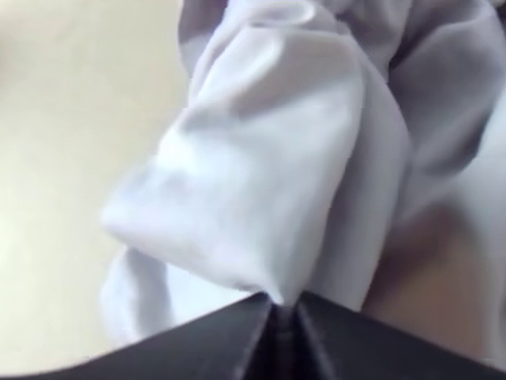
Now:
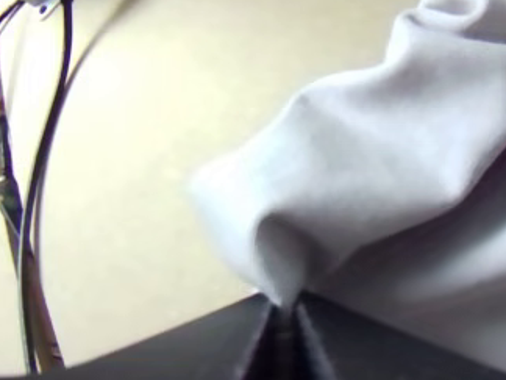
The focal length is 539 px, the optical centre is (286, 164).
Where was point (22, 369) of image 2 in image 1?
out of view
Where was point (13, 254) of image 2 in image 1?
out of view
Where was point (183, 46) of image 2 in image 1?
[17, 156]
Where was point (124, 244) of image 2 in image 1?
[8, 321]
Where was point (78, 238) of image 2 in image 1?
out of view
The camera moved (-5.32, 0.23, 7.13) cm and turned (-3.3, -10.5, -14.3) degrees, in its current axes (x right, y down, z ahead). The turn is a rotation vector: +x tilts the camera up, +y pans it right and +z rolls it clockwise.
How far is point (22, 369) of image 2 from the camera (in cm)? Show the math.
Match in image 1: out of view, so can't triangulate
Depth by eye: about 25.4 cm
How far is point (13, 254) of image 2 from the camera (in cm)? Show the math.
Match in image 1: out of view, so can't triangulate
Depth by eye: about 28.8 cm
